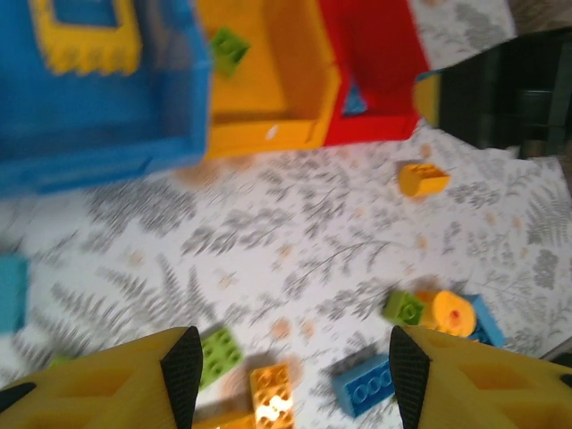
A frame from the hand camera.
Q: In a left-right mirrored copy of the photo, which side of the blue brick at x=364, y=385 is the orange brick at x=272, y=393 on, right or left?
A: right
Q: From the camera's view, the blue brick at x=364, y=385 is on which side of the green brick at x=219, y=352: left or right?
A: right
